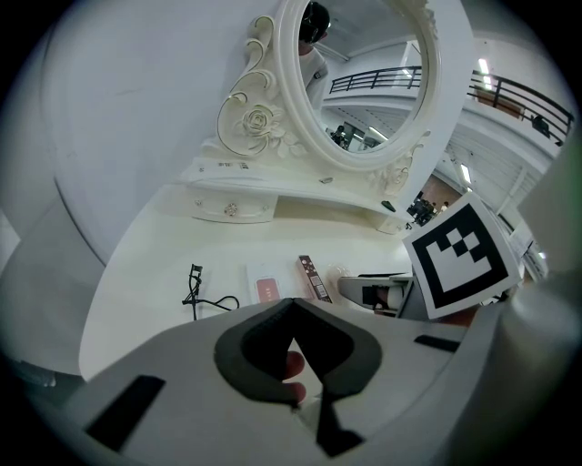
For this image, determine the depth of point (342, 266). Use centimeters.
27 cm

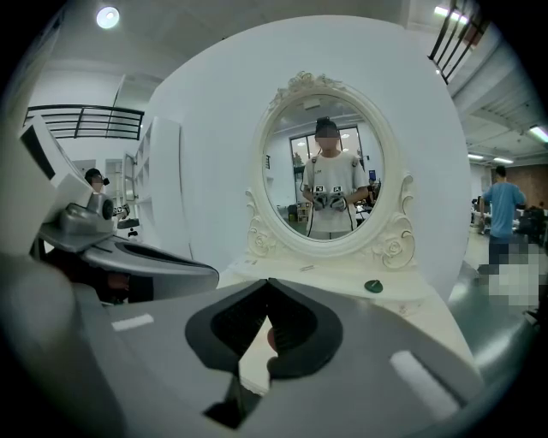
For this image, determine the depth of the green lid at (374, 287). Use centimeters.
28 cm

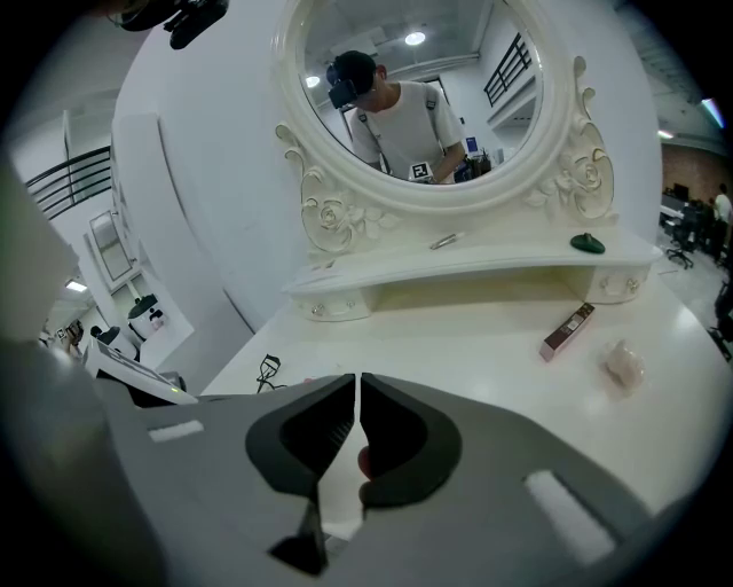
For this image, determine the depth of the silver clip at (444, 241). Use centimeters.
28 cm

